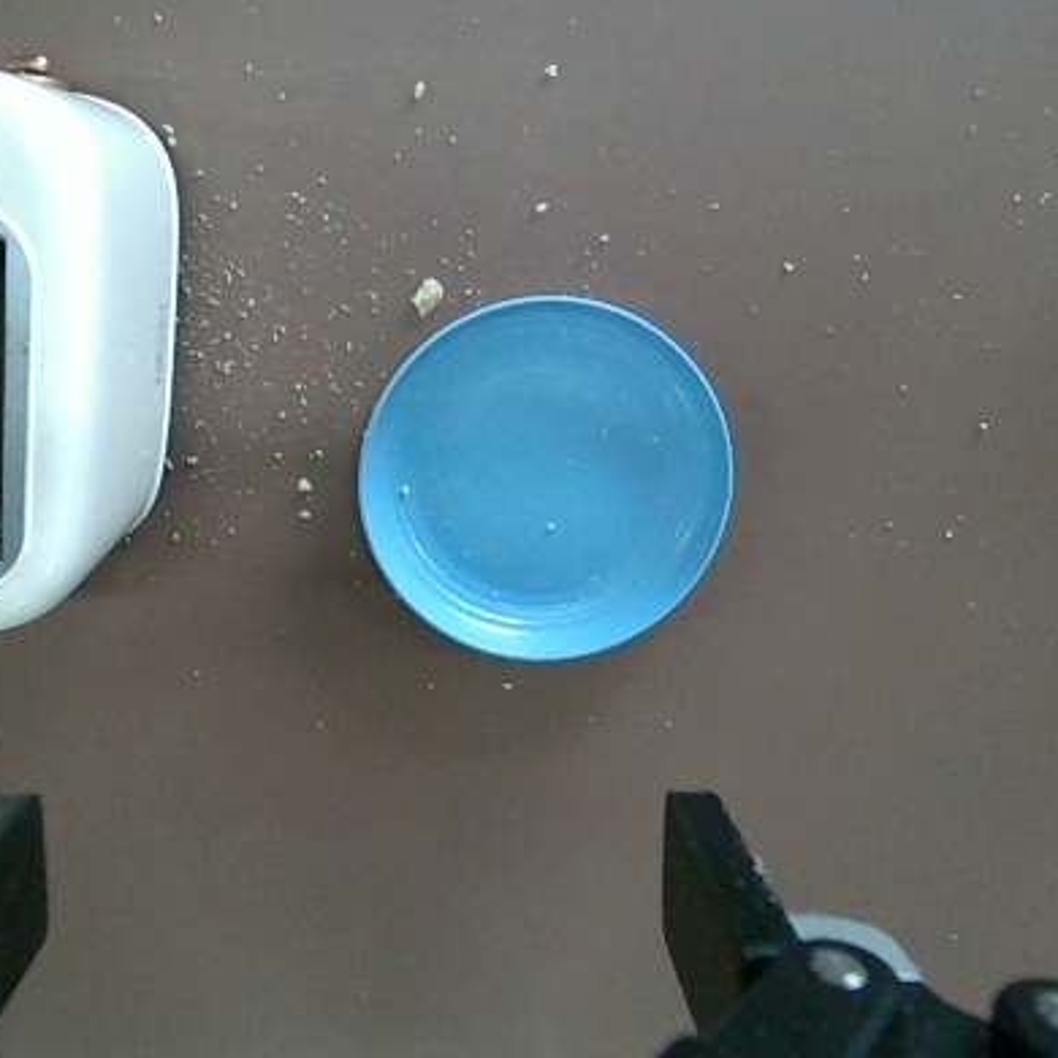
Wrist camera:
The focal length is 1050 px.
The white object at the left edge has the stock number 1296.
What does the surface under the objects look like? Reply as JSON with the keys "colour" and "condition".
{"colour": "brown", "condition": "scattered with crumbs"}
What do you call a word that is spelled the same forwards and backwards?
A word spelled the same in both directions is called a palindrome.
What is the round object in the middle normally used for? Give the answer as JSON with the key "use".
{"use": "holding or serving food"}
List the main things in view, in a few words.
Blue dish, white rounded object, crumbs, black gripper jaws
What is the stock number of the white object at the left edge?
The white object's stock number is 1296.
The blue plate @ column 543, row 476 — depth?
57.1 centimeters.
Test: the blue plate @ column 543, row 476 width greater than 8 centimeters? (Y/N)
Y.
